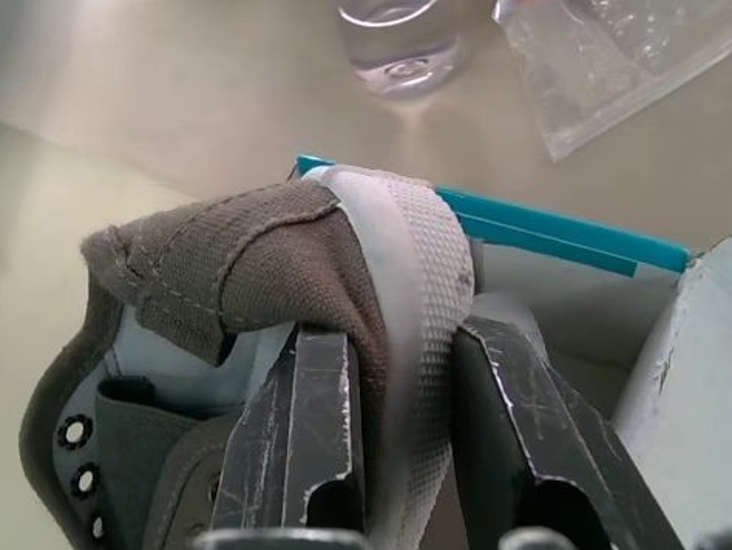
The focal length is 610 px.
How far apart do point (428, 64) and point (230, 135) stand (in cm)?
12.0

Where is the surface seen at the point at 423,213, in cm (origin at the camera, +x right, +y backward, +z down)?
(0.9, -9.9, -1.0)

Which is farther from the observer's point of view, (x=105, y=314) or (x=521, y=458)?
(x=105, y=314)

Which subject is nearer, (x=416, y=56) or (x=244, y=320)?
(x=244, y=320)

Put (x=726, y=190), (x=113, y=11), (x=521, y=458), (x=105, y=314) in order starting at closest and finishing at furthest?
(x=521, y=458) → (x=105, y=314) → (x=726, y=190) → (x=113, y=11)

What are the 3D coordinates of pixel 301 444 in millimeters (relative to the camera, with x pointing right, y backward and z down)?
(-7, -63, 18)

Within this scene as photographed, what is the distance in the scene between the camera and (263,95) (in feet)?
1.209

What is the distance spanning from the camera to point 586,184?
0.305 metres

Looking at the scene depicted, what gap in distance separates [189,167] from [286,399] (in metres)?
0.302

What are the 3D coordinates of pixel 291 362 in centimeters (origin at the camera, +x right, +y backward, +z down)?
(-1.0, -8.3, 1.2)

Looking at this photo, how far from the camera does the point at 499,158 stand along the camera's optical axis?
1.050 feet

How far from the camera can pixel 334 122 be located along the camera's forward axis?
1.146ft

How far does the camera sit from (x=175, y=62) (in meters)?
0.398

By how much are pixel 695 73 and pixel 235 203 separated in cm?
30.7

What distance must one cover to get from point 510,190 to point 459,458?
0.243 metres

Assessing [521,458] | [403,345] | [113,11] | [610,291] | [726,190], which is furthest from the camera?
[113,11]

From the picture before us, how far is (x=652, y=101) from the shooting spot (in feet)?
1.053

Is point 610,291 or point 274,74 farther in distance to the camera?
point 274,74

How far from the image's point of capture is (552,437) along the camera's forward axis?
2.55 inches

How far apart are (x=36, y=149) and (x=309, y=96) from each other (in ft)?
0.563

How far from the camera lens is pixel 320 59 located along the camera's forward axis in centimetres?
37.3

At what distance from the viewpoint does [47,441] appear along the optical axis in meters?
0.131

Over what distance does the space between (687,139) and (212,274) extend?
0.288m
